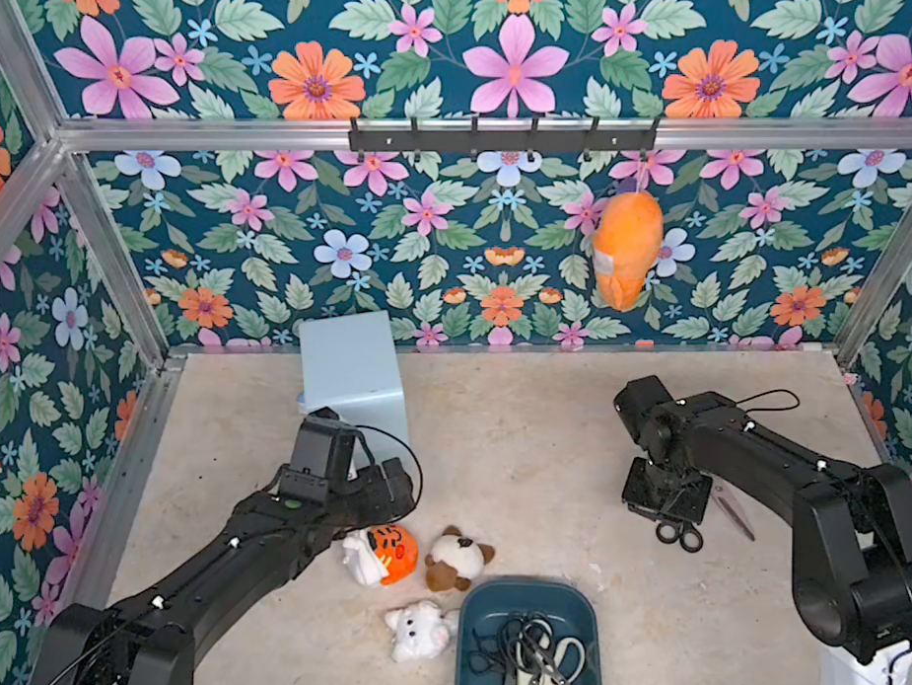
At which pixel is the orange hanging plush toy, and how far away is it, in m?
(629, 228), 0.985 m
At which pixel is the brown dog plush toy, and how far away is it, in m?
(454, 561), 0.946 m
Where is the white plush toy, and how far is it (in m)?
(422, 631), 0.879 m
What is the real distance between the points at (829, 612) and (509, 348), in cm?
77.5
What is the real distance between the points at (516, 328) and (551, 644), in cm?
56.0
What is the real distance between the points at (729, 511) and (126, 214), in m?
0.974
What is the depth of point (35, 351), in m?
0.957
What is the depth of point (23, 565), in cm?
92.8
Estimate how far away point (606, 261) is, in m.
1.004
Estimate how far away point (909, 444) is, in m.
1.108
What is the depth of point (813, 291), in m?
1.178
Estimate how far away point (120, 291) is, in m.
1.153
